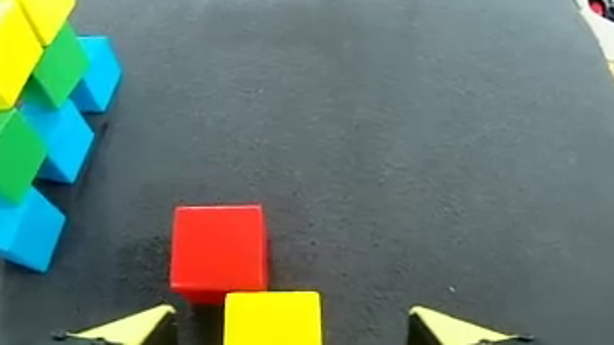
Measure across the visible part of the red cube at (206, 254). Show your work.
True size ~ 3.3 cm
Opposite edges: (170, 254), (268, 254)
Size in pixels = 268 - 170 = 98 px
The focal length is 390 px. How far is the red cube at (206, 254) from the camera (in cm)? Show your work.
Depth = focal length * true size / size in pixels = 390 * 3.3 / 98 = 13.1 cm
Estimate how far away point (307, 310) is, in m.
0.114
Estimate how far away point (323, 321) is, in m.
0.140
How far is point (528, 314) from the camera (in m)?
0.137
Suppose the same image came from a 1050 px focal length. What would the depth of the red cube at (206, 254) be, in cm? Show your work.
Depth = focal length * true size / size in pixels = 1050 * 3.3 / 98 = 35.4 cm
